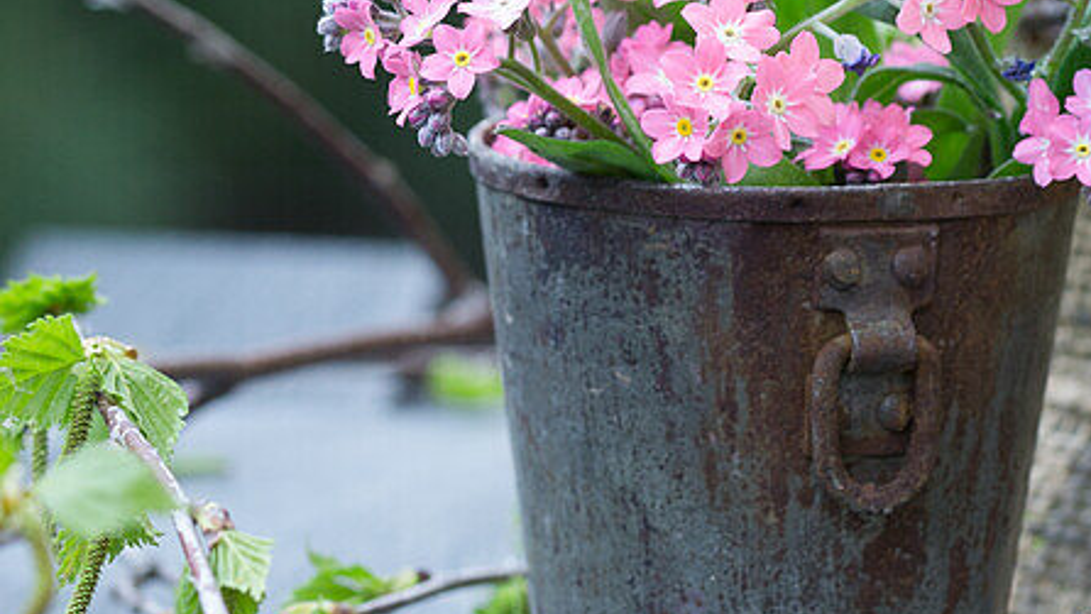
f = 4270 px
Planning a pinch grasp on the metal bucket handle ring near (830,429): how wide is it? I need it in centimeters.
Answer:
Approximately 1.6 centimeters
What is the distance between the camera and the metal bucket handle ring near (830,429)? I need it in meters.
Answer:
Approximately 0.529 meters
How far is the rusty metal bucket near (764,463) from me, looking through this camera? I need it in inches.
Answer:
Approximately 20.9 inches
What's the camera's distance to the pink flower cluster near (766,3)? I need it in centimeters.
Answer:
Approximately 53.9 centimeters
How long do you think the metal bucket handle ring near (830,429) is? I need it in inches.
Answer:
Approximately 0.9 inches
